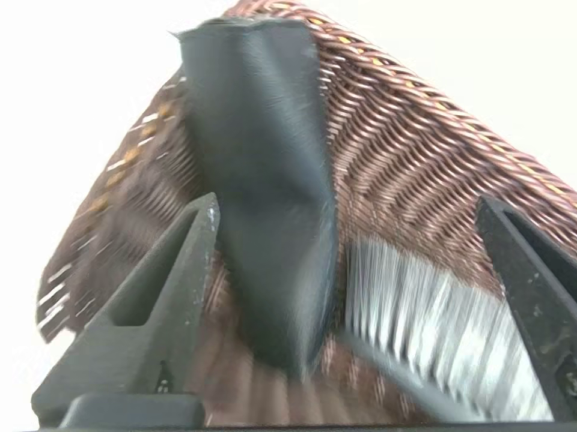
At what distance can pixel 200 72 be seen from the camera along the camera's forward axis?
0.596ft

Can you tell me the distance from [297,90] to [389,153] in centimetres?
10.8

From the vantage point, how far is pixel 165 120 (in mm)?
185

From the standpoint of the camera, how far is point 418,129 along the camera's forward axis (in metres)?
0.248

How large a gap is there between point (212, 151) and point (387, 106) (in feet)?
0.391

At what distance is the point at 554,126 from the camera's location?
1.253 feet

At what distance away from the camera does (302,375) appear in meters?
0.235

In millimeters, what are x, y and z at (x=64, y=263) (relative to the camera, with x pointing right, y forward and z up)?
(-92, 166, -19)

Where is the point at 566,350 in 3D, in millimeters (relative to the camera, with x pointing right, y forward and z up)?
(55, 72, -27)

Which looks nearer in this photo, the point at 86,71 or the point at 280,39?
the point at 280,39

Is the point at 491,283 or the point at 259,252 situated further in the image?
the point at 491,283

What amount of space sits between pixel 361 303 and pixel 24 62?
28.6cm

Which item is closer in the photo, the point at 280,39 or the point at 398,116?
the point at 280,39

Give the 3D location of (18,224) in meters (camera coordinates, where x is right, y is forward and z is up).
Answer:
(-0.169, 0.256, -0.005)

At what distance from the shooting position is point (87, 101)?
0.282m

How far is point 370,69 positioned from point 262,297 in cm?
15.1

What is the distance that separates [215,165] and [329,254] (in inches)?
3.13

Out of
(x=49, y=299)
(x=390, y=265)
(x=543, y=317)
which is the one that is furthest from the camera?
(x=390, y=265)

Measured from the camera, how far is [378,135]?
0.266m

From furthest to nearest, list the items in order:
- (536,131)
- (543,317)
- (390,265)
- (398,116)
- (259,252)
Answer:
(536,131)
(390,265)
(398,116)
(259,252)
(543,317)

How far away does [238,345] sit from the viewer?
240mm

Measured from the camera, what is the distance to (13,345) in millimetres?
242
